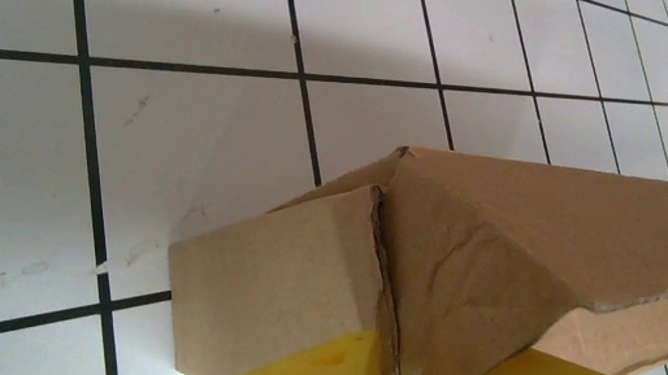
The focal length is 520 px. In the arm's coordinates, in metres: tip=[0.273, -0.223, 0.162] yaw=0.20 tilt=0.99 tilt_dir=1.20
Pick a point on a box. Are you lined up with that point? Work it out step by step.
Box: at (516, 244)
Going straight down, the gripper lands at: (418, 355)
Gap right in the image ≈ -0.003 m
Gap up in the image ≈ 0.017 m
Image right, in the arm's axes = (cos(yaw), sin(yaw)) = (cos(0.20), sin(0.20)) = (0.980, 0.199)
Image up, in the arm's axes = (-sin(yaw), cos(yaw)) = (-0.199, 0.980)
Move = gap right × image right + gap up × image up = -0.003 × (0.980, 0.199) + 0.017 × (-0.199, 0.980) = (-0.006, 0.016) m
New position = tip + move = (0.273, -0.223) + (-0.006, 0.016) = (0.267, -0.207) m
Length of the move = √((-0.006)² + 0.016²) = 0.017 m
Lined up (within 0.02 m)? 0.017 < 0.02, so yes
